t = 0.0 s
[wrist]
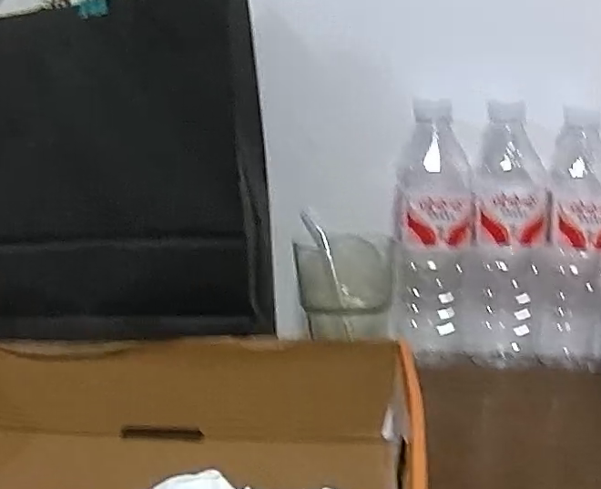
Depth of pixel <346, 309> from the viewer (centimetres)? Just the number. 55.2
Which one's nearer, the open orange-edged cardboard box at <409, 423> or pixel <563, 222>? open orange-edged cardboard box at <409, 423>
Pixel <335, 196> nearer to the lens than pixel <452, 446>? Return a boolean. False
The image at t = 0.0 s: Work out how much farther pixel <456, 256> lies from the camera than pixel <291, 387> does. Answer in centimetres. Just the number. 11.9
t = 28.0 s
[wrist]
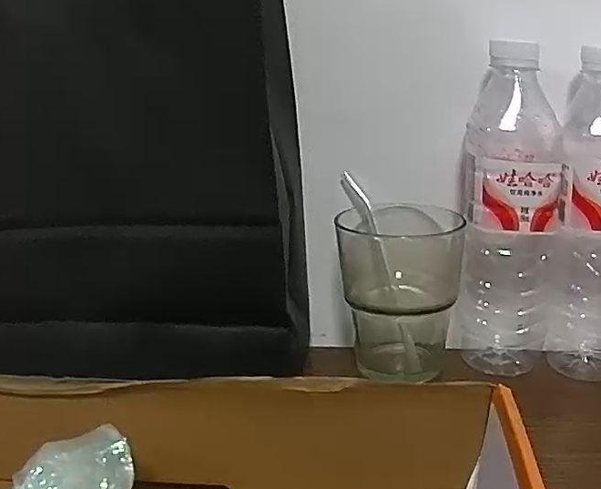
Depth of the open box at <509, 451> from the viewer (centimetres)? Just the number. 26.6
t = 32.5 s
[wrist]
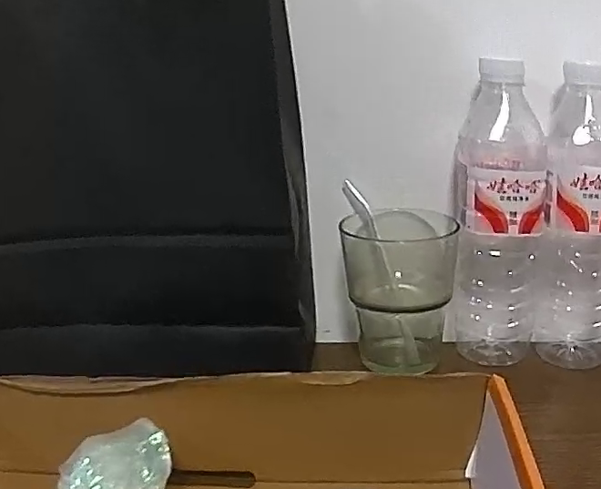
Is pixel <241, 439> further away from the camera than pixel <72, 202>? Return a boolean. False
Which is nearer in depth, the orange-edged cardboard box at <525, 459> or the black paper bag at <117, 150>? orange-edged cardboard box
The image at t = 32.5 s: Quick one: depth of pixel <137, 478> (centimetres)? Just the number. 31.6
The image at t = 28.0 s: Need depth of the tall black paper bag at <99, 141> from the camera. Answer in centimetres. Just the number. 38.5
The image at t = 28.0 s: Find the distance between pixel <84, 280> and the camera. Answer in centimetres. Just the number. 41.0
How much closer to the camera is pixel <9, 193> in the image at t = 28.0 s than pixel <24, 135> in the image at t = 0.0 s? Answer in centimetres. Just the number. 12.3
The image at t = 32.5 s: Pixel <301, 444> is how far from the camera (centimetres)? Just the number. 36.6
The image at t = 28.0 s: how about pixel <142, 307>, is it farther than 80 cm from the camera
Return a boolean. False
